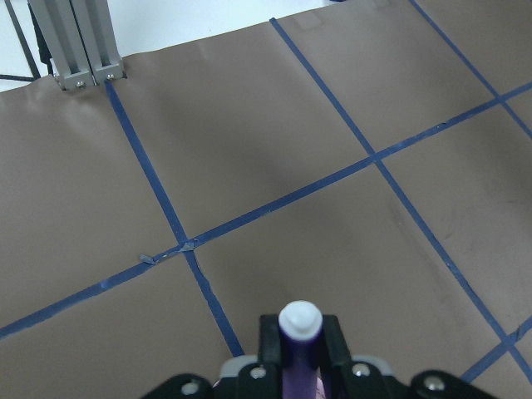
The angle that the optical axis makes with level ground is 63 degrees.
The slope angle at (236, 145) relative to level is 0 degrees.
